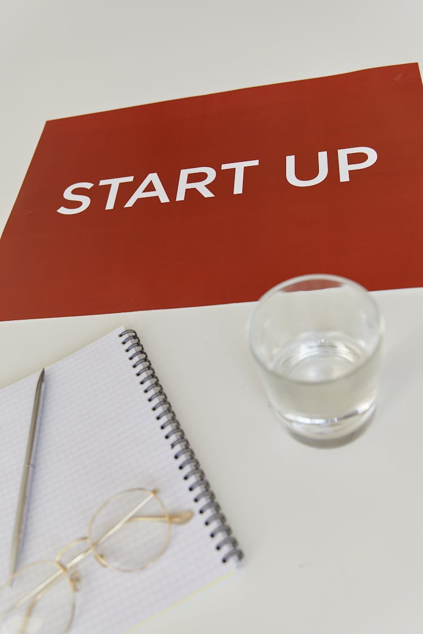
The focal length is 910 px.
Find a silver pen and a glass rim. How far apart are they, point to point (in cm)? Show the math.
Silver pen: pixel (27, 474), depth ≈ 58.6 cm
Glass rim: pixel (309, 278), depth ≈ 56.8 cm
Difference across the image ≈ 21.9 cm
Depth difference = 58.6 − 56.8 = 1.8 cm
Distance = √(difference across the image² + depth difference²) = √(21.9² + 1.8²) = 22.0 cm
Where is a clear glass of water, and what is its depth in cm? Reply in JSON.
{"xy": [318, 355], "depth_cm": 59.3}
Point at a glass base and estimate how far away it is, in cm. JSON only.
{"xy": [330, 429], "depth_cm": 56.1}
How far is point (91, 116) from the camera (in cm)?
85.7
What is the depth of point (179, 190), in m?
0.745
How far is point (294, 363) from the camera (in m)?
0.592
